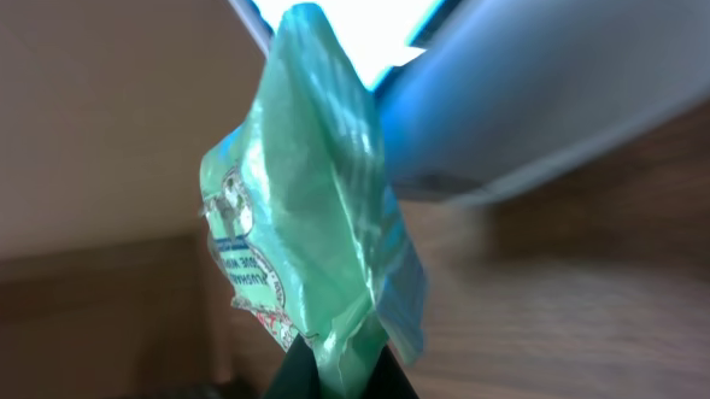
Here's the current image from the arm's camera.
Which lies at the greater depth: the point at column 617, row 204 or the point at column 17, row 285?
The point at column 17, row 285.
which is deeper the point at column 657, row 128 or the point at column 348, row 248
The point at column 657, row 128.
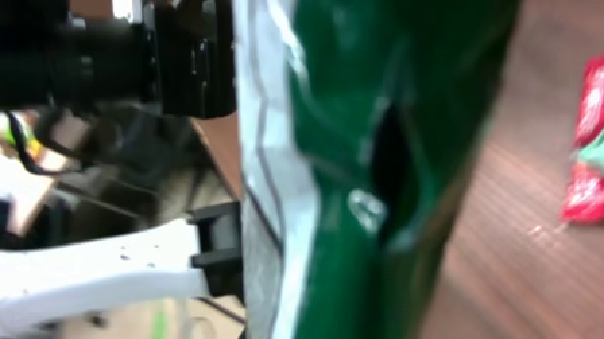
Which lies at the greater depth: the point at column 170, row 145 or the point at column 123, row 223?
The point at column 123, row 223.
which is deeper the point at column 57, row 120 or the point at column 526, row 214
The point at column 57, row 120.
